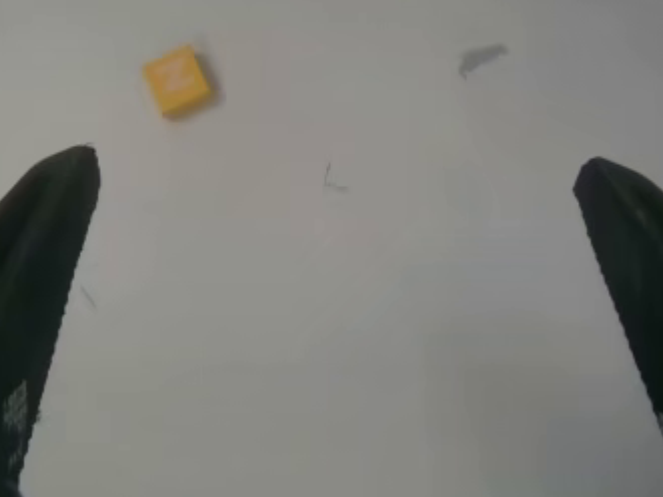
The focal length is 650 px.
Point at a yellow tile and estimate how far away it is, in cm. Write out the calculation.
Location: (177, 81)
Opposite edges: (165, 57), (189, 108)
Apparent size = √((189 − 165)² + (108 − 57)²) = 56 px
Real size ≈ 3.1 cm
Depth = focal length × real size ÷ apparent size = 650 × 3.1 ÷ 56 = 36.0 cm
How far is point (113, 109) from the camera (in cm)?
36.4
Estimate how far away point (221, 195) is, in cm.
35.6
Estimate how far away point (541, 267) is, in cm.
34.4
